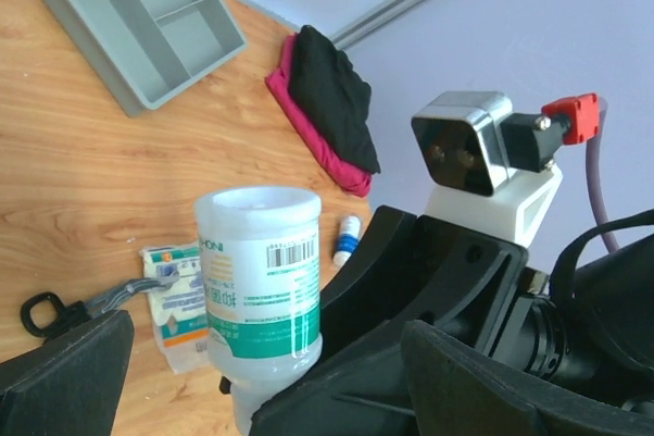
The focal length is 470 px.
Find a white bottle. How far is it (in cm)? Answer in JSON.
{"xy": [255, 220], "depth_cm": 15.2}
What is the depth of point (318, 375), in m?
0.18
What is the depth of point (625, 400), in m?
0.24
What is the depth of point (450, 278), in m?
0.19
